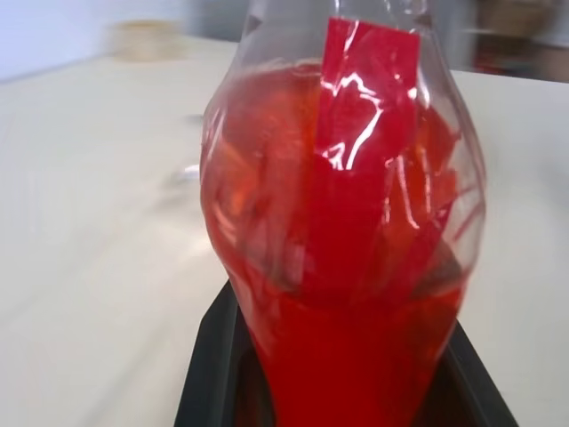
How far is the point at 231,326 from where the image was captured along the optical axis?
6.5 centimetres

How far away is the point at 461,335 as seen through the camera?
0.068 m

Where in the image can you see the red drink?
(348,293)

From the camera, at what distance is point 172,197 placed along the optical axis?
267mm

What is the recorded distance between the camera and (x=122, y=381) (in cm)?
15.7

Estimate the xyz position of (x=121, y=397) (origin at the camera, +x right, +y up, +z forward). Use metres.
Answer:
(-0.071, -0.079, 0.151)

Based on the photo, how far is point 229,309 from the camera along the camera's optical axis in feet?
0.224

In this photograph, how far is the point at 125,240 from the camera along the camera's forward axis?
0.229m

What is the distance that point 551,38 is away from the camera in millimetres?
906

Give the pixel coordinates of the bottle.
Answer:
(342, 222)

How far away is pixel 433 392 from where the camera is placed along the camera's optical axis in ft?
0.211
